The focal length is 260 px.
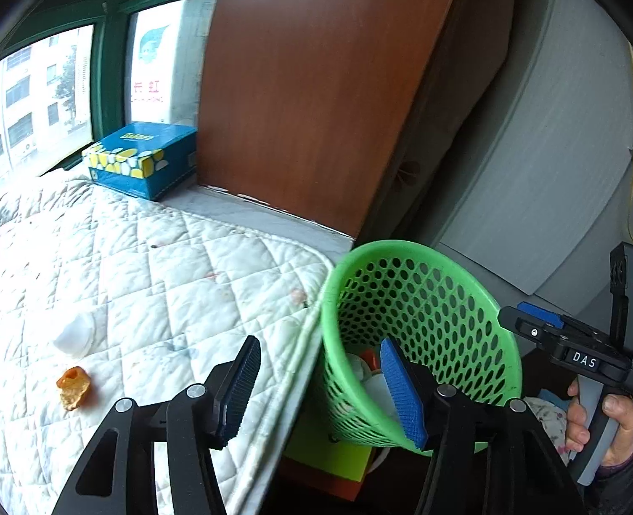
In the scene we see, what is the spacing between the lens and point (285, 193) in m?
0.388

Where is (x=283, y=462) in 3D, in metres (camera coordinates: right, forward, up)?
(-0.054, 0.319, -0.327)

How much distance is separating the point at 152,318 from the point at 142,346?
3.5cm

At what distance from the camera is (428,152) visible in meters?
0.556

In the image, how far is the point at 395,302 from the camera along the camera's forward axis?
394mm

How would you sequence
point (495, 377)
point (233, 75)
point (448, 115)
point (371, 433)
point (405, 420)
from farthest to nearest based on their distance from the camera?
point (448, 115), point (233, 75), point (495, 377), point (371, 433), point (405, 420)

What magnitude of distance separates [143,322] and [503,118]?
692 millimetres

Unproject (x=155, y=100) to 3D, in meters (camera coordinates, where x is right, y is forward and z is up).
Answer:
(-0.577, 0.674, 0.578)

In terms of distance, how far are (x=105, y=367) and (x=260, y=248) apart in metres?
0.241

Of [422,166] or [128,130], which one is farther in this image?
[422,166]

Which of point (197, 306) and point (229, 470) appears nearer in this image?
point (229, 470)

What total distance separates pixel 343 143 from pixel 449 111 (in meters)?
0.367

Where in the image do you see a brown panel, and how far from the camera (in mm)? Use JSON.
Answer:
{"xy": [311, 95], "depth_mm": 281}

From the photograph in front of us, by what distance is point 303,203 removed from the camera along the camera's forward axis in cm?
39.2

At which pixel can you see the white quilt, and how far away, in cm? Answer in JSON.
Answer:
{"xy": [160, 276], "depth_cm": 27.1}

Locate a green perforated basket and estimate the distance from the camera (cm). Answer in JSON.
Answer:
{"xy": [425, 301], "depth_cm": 37.6}

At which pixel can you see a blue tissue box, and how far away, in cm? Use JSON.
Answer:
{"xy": [143, 158], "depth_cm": 30.7}

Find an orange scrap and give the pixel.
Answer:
(73,385)

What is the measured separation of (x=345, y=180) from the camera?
1.133 feet

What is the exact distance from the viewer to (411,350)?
16.56 inches

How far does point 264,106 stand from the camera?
306 millimetres

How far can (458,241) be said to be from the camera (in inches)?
22.80
